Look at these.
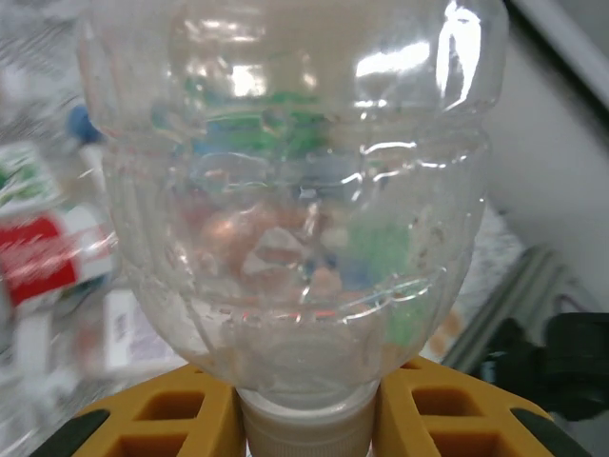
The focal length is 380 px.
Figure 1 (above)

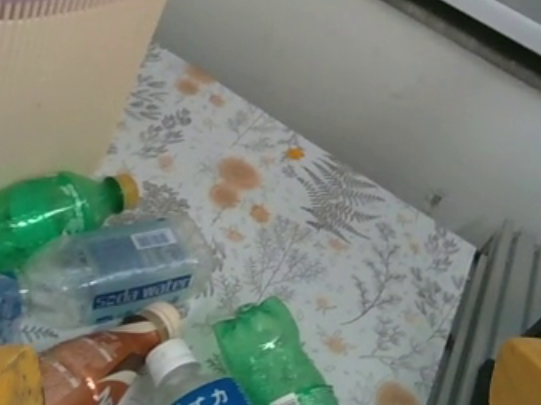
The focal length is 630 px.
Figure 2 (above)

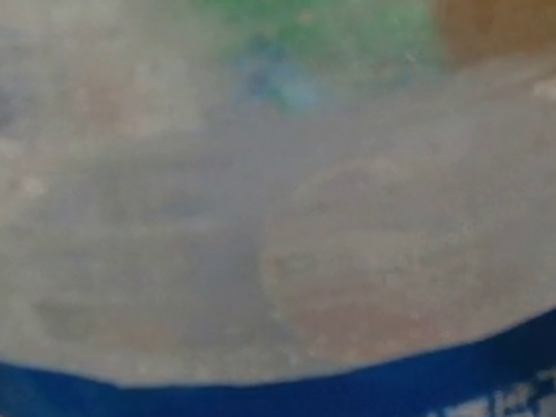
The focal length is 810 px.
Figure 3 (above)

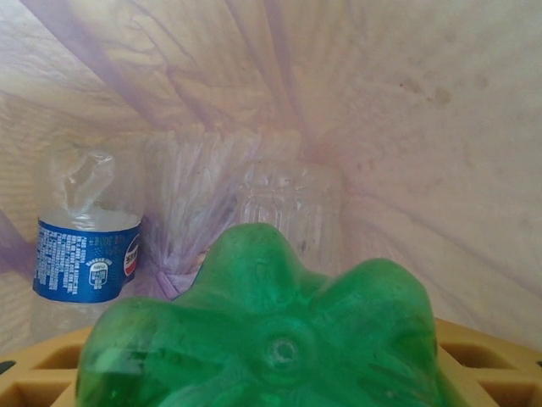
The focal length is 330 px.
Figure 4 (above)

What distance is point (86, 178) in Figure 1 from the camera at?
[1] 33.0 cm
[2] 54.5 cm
[1] 33.0 cm
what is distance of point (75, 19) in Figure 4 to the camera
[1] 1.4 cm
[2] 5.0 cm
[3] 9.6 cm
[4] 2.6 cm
[3] 9.6 cm
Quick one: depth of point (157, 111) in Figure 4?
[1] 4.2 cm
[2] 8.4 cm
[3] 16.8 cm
[3] 16.8 cm
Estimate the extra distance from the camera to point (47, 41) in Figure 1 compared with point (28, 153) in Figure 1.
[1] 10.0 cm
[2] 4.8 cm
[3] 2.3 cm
[1] 10.0 cm
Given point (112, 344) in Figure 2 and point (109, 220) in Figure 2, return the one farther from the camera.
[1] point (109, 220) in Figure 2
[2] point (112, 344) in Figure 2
[1] point (109, 220) in Figure 2
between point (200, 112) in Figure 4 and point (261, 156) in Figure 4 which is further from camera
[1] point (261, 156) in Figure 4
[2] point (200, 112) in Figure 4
[1] point (261, 156) in Figure 4
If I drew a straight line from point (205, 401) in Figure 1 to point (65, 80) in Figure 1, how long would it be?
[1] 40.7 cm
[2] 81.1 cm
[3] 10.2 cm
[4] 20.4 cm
[1] 40.7 cm
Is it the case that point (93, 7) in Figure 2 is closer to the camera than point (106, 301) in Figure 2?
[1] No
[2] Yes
[2] Yes
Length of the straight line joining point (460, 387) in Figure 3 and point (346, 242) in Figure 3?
1.1 cm
